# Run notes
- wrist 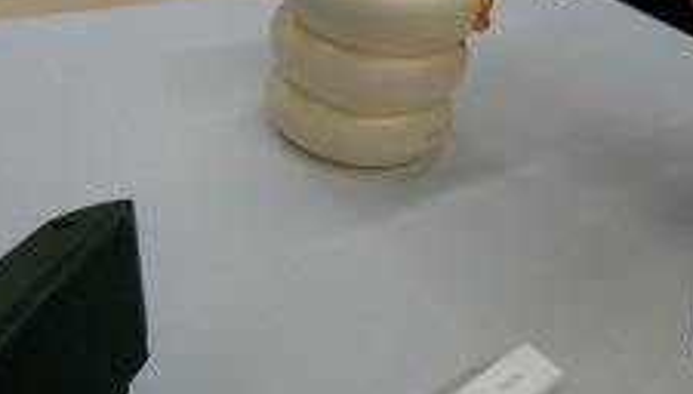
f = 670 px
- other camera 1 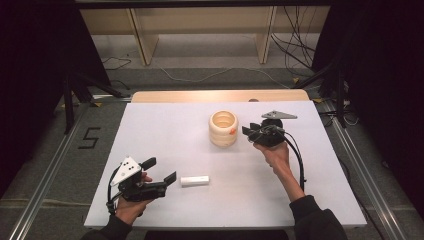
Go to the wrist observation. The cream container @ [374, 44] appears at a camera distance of 30 centimetres.
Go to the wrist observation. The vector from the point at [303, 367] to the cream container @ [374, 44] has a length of 14 centimetres.
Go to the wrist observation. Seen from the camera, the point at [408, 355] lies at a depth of 25 centimetres.
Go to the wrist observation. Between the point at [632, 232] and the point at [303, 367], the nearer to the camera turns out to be the point at [303, 367].
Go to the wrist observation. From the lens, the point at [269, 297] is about 27 centimetres away.
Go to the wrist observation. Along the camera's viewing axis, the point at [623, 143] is 42 centimetres out.
